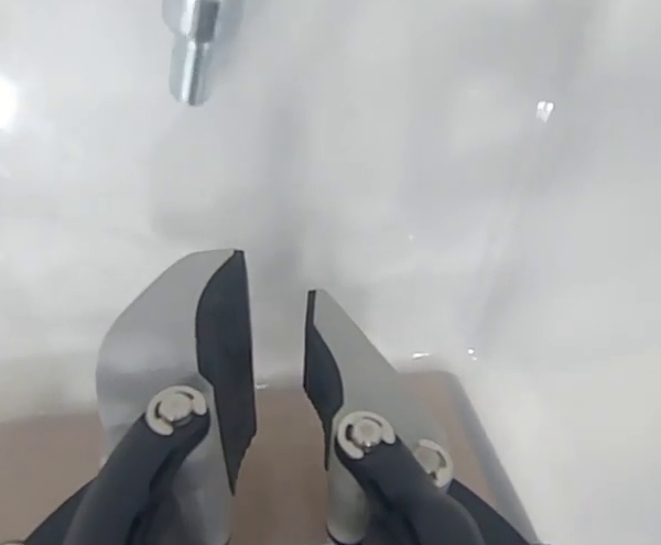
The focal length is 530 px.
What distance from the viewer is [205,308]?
0.364ft

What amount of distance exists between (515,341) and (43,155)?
147mm

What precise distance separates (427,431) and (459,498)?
13mm

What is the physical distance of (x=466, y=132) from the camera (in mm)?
122

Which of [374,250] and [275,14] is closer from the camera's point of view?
[275,14]

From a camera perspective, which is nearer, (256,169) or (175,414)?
(175,414)

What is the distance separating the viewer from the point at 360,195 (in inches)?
4.90

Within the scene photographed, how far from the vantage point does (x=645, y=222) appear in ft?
0.521

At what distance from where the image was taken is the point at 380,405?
0.103 meters

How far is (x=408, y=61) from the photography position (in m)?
0.107

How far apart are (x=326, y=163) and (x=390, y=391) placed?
1.97 inches

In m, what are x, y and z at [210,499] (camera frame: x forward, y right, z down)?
(0.091, -0.021, 0.041)

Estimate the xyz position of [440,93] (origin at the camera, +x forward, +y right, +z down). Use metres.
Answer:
(0.114, 0.022, -0.036)

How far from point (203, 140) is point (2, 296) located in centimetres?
6.2

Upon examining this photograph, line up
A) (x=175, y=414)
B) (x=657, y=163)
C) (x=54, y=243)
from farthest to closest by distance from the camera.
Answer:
(x=657, y=163) > (x=54, y=243) > (x=175, y=414)

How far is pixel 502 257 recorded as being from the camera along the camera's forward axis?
150 millimetres

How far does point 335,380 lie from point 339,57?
0.063m

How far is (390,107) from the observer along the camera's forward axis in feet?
0.369

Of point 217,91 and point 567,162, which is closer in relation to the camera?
point 217,91

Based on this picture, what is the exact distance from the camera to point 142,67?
9.4cm

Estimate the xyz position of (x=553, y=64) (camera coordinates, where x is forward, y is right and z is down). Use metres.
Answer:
(0.117, 0.046, -0.043)

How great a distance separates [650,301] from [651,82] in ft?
0.276

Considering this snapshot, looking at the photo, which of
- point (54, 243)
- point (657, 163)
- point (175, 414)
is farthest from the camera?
point (657, 163)
